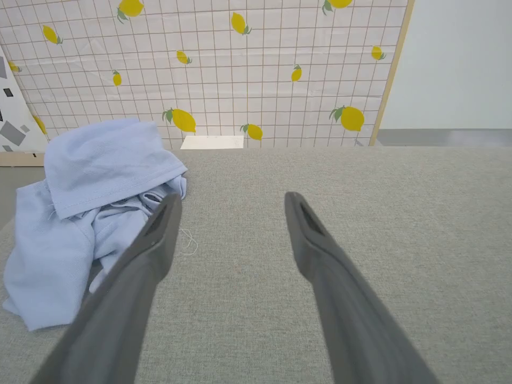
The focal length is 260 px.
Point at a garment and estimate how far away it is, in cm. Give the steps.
Pixel: (86, 208)
Edges: (7, 290), (156, 126)
Size in pixels = √((156 - 7)² + (290 - 126)²) = 222 px
Actual size ≈ 21.6 cm
Depth = focal length · actual size / size in pixels = 260 · 21.6 / 222 = 25.3 cm
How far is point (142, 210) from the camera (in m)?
0.27
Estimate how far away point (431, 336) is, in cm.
18.7
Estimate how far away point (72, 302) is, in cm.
21.3
